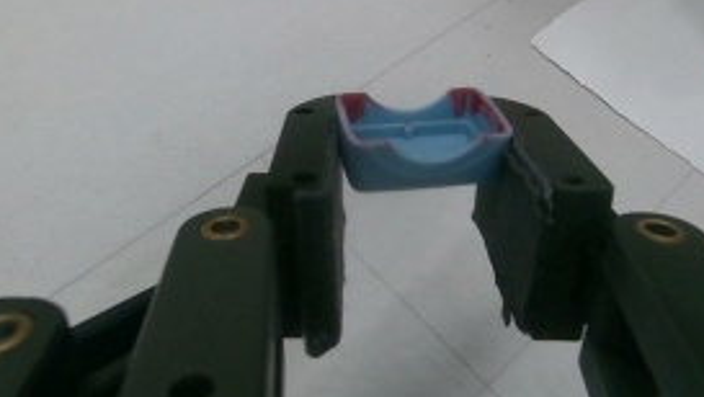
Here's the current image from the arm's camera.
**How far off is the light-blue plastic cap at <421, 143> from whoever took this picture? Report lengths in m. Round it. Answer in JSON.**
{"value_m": 0.08}

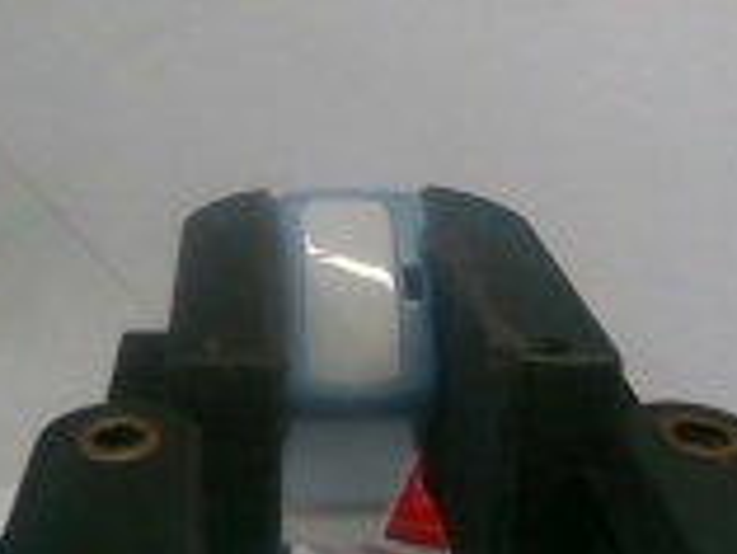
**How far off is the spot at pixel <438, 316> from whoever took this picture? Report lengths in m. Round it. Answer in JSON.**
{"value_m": 0.09}

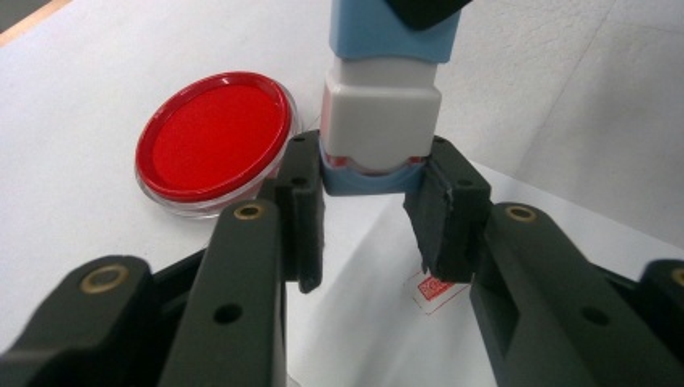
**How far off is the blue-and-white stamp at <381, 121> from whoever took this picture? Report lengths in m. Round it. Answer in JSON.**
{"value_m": 0.09}

